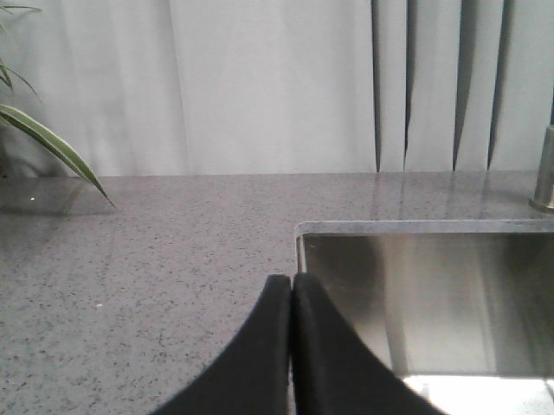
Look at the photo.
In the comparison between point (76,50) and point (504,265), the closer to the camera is point (504,265).
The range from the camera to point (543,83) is 554 millimetres.
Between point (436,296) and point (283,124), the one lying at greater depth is point (283,124).
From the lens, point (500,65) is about 553 millimetres away.
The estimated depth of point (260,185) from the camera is 575 millimetres.
